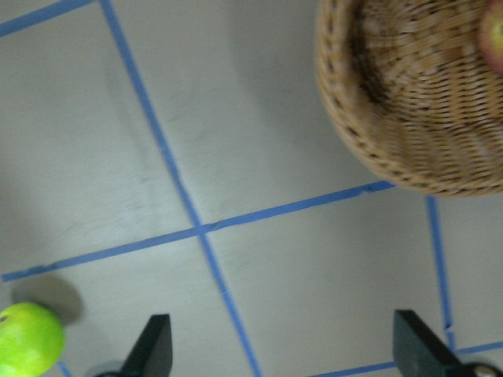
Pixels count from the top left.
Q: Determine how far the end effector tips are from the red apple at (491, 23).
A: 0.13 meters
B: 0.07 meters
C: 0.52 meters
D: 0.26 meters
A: D
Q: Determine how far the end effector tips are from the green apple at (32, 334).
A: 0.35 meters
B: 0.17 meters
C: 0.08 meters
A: A
